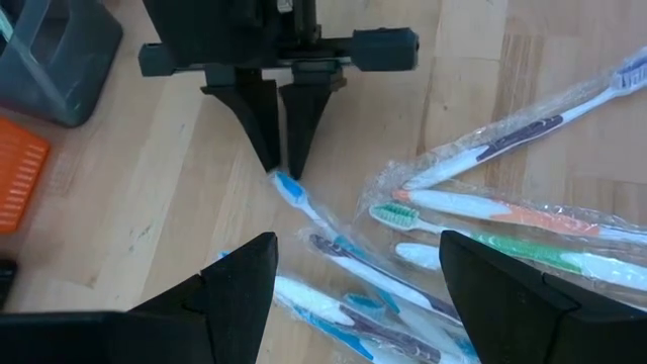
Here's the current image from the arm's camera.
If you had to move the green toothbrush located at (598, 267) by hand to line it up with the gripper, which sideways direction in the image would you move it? left
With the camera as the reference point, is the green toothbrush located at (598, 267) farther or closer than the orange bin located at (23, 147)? closer
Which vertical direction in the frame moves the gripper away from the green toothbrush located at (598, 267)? up
